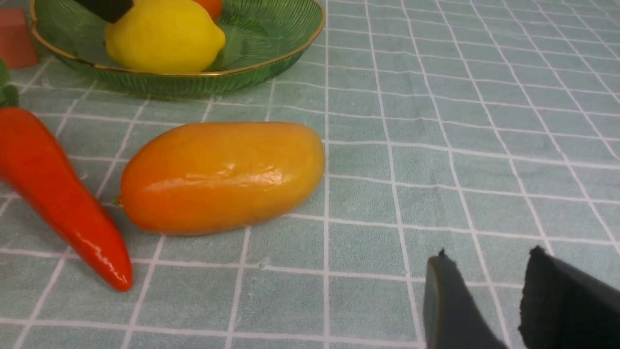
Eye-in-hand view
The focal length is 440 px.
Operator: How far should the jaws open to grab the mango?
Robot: 6.3 centimeters.
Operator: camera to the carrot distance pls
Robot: 23.9 centimeters.
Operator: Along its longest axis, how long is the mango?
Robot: 11.0 centimeters.
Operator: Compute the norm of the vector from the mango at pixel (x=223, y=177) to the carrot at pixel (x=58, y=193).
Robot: 9.0 centimeters.
